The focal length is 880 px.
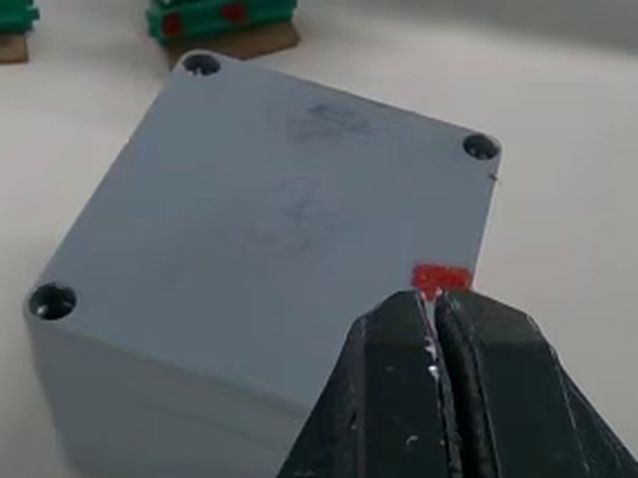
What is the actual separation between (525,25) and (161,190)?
18.4 cm

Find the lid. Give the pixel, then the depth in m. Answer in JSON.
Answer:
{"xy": [281, 205], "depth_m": 0.167}

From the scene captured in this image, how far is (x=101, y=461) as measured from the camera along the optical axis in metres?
0.177

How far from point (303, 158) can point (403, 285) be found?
0.116 feet

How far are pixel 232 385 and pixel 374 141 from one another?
6.5cm

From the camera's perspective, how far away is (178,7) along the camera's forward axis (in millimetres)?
261

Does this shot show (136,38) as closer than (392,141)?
No

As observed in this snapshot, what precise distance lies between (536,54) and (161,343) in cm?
19.8

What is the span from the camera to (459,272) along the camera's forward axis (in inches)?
6.41

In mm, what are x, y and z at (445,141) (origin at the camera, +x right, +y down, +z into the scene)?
(27, -21, 185)

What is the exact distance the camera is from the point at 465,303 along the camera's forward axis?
3.31 inches

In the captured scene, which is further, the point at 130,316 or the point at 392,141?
the point at 392,141

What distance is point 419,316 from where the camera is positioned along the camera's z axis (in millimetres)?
82

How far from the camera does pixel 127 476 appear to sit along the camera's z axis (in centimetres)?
18.0

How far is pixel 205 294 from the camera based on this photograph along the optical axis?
151 millimetres

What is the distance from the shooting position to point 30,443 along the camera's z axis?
18.6 centimetres

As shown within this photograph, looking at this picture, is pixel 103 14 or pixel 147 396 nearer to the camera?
pixel 147 396

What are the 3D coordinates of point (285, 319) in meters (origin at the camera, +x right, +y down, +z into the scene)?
(-0.006, 0.014, 0.150)
